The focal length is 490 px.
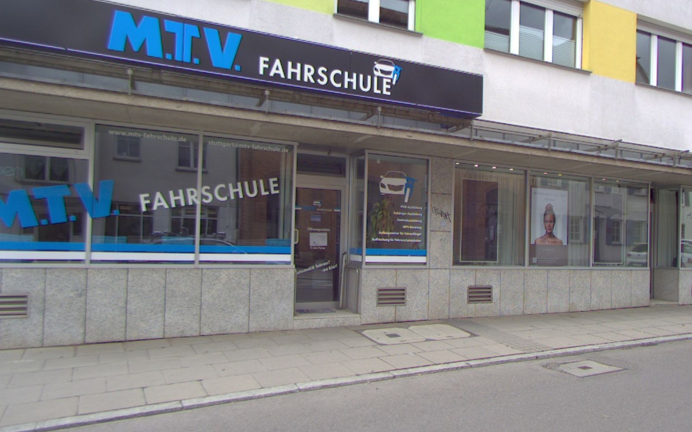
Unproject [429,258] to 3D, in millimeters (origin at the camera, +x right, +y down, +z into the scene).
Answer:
(1404, 686, 8017)

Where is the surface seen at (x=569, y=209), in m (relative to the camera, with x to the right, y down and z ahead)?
(4.78, -0.14, 10.02)

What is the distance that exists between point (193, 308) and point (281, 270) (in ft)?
4.21

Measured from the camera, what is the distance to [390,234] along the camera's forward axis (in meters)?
9.51

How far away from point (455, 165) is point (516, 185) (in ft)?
4.90

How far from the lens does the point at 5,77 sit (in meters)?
5.32

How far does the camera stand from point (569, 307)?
9026mm

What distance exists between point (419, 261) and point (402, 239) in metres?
1.03

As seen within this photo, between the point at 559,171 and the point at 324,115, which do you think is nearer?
the point at 324,115

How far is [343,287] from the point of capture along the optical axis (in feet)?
27.0

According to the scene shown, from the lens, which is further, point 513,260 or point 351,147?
point 513,260

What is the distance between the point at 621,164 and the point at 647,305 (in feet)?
9.87

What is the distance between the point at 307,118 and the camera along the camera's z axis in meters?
6.40

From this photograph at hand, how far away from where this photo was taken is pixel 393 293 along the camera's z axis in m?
7.81

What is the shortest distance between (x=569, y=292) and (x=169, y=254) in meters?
7.14

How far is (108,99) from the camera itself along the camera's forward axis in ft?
19.0

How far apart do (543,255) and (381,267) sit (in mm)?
3658

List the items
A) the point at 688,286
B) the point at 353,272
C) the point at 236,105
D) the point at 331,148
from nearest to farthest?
the point at 236,105
the point at 353,272
the point at 331,148
the point at 688,286

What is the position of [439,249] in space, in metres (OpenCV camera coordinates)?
(1.58, 0.55, 8.14)

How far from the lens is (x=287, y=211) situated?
284 inches

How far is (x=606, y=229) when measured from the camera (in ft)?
82.7

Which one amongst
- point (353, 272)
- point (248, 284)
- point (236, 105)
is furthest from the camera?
point (353, 272)

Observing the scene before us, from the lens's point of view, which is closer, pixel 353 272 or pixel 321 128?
pixel 321 128
